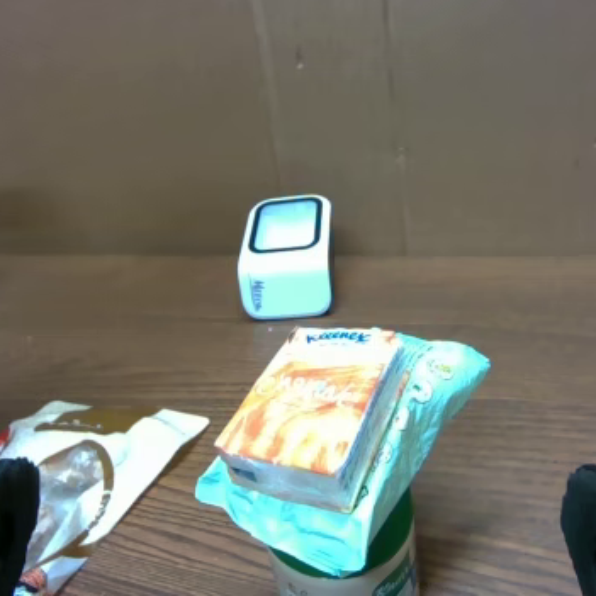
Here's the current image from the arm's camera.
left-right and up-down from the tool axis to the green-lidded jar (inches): 1.5 right; 4.5 down
